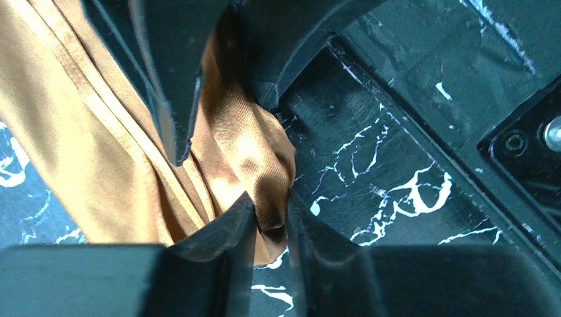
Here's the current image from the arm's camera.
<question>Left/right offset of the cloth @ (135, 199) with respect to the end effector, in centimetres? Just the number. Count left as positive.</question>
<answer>+8.3</answer>
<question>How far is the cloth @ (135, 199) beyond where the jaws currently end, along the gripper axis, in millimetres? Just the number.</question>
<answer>10</answer>
